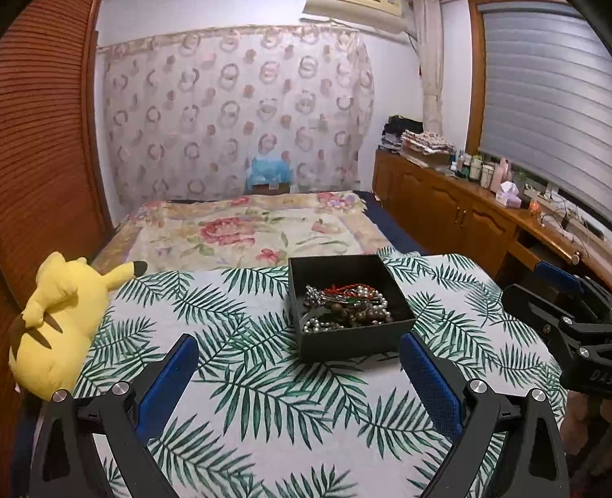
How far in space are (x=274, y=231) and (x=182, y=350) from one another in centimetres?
105.8

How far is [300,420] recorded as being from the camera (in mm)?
198

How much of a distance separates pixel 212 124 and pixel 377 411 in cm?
208.9

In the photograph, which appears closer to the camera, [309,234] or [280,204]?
[309,234]

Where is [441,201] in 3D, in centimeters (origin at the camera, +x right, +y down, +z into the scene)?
(89.5, -32.2, 146.4)

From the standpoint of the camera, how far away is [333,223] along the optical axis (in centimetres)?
123.2

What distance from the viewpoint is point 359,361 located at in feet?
0.86

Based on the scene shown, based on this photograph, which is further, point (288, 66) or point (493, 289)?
point (288, 66)

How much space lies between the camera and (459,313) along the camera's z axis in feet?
1.07

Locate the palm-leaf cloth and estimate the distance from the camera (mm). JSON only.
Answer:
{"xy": [259, 386], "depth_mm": 227}

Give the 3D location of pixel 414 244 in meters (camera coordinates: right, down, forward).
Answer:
(0.512, -0.028, 1.102)

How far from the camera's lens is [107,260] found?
0.75 meters

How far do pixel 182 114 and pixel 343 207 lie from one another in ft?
4.82

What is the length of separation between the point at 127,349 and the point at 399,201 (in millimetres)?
2046

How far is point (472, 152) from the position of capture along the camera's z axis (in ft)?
5.04

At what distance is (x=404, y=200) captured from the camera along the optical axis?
1875 millimetres

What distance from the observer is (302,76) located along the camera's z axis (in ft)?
5.59

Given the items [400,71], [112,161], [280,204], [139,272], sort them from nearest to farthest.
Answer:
[139,272] < [280,204] < [112,161] < [400,71]
